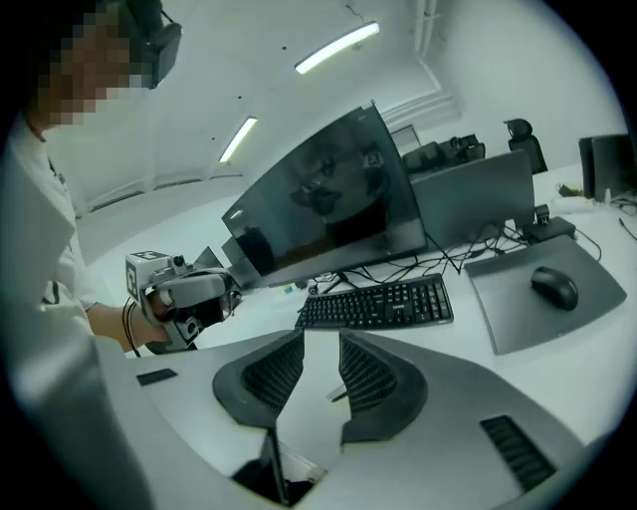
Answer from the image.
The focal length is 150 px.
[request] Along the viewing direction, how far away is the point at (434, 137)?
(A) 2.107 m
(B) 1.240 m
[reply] (A)
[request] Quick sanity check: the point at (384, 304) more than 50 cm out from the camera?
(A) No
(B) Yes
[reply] (A)
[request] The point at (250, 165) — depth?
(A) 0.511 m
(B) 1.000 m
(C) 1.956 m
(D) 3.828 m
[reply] (D)
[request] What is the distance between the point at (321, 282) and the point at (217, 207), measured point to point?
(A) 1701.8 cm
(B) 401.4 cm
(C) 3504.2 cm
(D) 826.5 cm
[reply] (B)
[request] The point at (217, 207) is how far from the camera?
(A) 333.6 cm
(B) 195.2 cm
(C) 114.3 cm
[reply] (A)
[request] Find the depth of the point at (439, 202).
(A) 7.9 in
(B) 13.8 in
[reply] (B)
